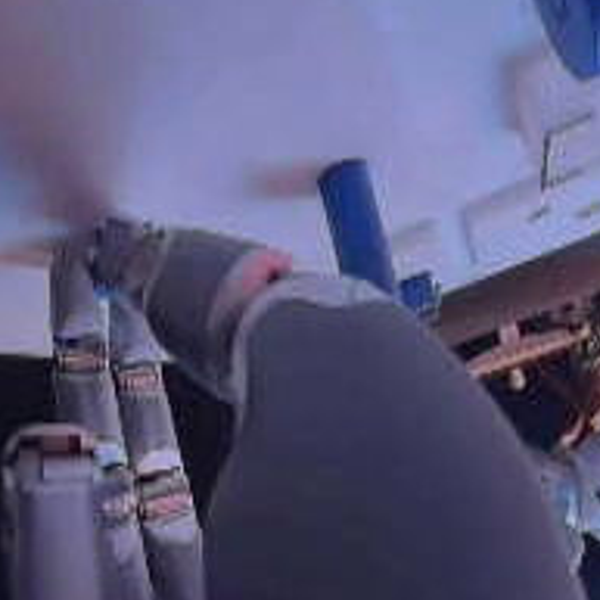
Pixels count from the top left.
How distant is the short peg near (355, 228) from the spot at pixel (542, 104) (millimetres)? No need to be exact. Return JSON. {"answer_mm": 73}
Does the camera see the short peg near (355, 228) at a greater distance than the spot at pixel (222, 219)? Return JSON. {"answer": false}
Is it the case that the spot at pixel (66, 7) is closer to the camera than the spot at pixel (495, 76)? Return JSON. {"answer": true}
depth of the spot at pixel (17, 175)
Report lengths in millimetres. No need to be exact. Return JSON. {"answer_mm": 94}
